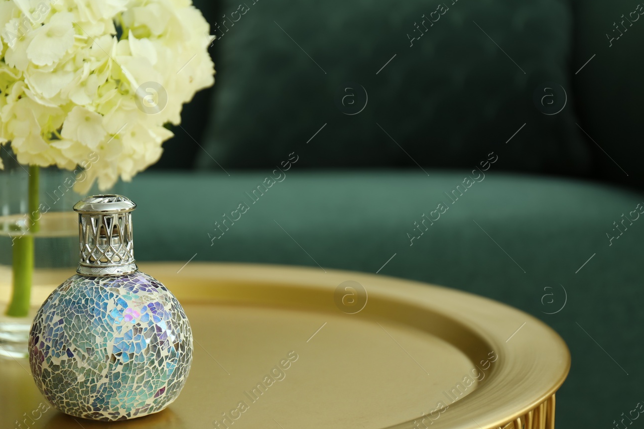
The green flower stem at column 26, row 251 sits 86 centimetres from the camera.
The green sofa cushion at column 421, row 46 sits 165 centimetres from the camera.
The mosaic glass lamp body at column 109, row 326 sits 70 centimetres from the camera.
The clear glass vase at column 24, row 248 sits 86 centimetres from the camera.
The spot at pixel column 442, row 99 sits 163 centimetres from the camera.
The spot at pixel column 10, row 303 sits 87 centimetres from the camera.
